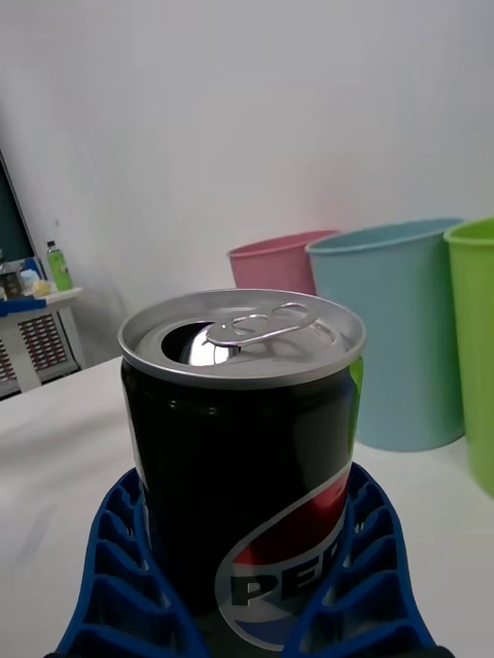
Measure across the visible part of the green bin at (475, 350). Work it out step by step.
True size ≈ 22.2 cm
Opposite edges: (469, 223), (469, 465)
Apparent size = 465 - 223 = 242 px
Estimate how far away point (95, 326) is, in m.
2.252
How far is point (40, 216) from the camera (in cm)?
247.3
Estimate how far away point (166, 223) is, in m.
1.072
